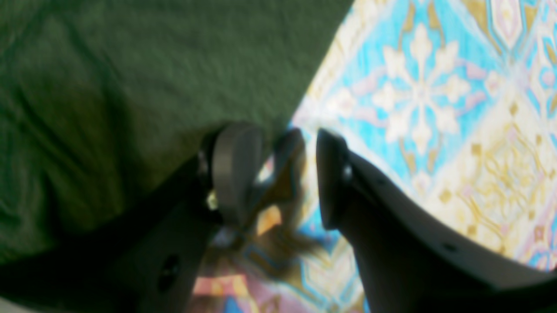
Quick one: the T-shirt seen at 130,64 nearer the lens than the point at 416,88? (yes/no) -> yes
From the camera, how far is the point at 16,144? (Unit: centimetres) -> 10.3 cm
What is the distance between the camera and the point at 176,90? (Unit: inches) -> 4.4 in
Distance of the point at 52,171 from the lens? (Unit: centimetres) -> 10.7 cm
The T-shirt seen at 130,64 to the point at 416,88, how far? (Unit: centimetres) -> 14.7 cm
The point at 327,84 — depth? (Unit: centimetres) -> 12.5 cm
